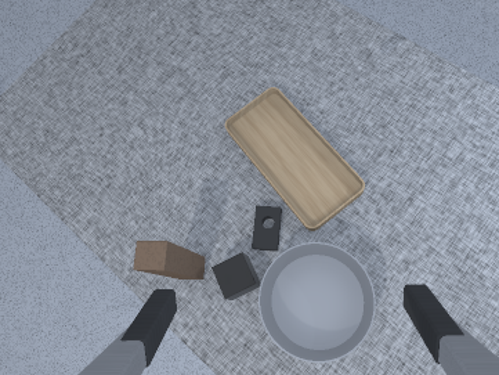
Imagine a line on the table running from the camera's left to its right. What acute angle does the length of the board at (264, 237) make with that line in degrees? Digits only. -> 84
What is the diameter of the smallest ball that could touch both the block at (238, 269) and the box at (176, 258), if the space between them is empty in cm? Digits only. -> 2.4
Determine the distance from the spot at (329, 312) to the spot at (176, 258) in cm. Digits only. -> 21.8
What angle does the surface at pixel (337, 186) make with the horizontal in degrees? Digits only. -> 0
